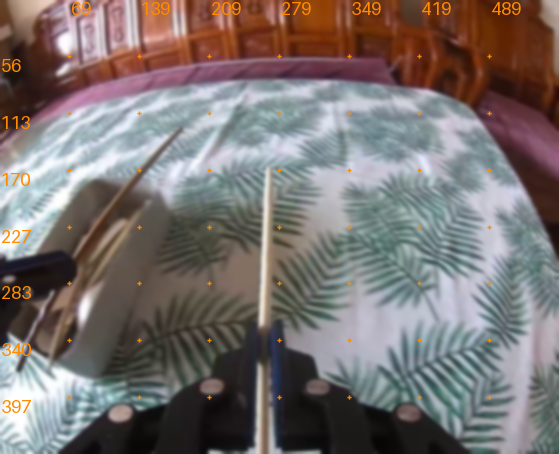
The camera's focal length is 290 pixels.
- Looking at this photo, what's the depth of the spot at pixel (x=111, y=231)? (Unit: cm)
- It's about 29.4 cm away.
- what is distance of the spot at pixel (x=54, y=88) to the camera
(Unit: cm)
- It's 126.0 cm away.
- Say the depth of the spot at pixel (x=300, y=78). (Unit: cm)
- The depth is 87.2 cm.
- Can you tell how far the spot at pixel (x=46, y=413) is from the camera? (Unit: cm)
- Maybe 16.5 cm.
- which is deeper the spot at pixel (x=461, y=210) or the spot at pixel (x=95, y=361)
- the spot at pixel (x=461, y=210)
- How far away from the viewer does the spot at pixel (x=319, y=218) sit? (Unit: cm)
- Its depth is about 30.6 cm.
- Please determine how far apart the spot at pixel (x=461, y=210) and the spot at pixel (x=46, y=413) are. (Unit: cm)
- 50.3 cm or so.
